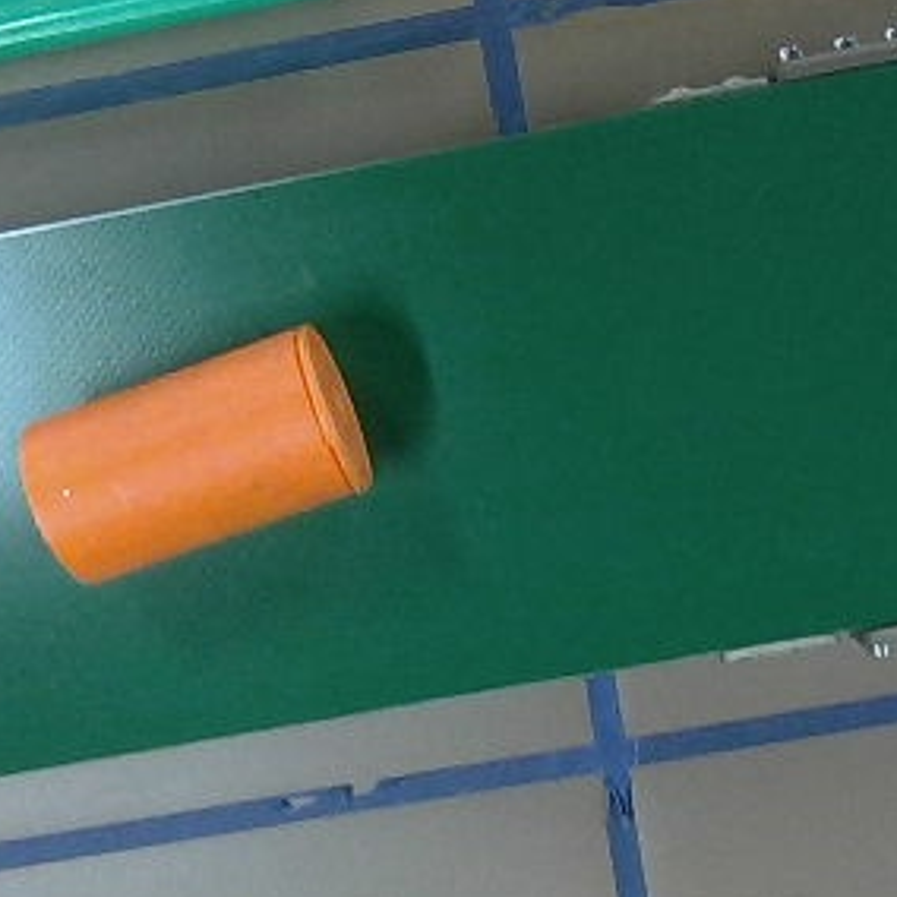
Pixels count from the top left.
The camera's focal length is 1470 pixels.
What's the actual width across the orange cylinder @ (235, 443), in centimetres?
For the orange cylinder @ (235, 443), the width is 4.4 cm.
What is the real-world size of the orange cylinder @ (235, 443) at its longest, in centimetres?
The estimate for the length of the orange cylinder @ (235, 443) is 8.7 cm.
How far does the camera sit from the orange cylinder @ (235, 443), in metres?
The distance from the camera to the orange cylinder @ (235, 443) is 0.376 m.
